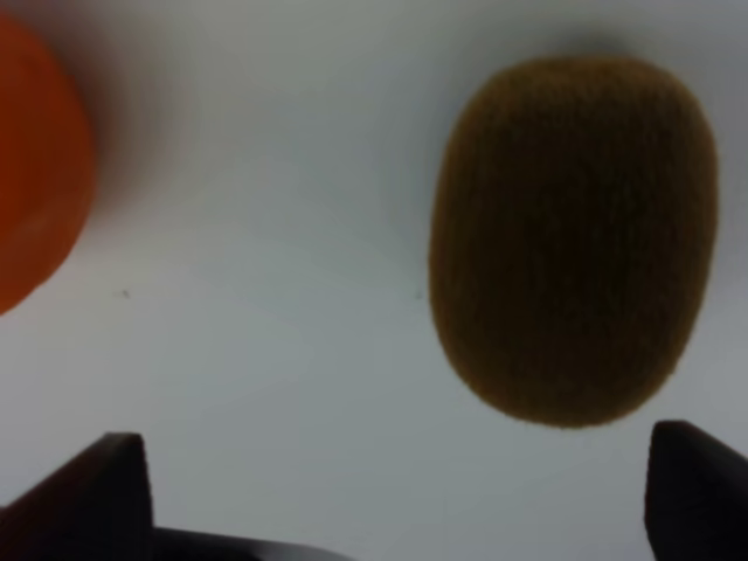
- Is the width of the kiwi @ [574, 233] above 1 inch?
- yes
- Please determine how far apart the kiwi @ [574, 233] and the orange @ [29, 175] are. Use inches.
- 4.1 inches
- How far does the camera sit from the kiwi @ [574, 233] in inches?
- 5.2 inches
- How far does the camera sit from the orange @ [29, 175] in inches?
- 5.4 inches
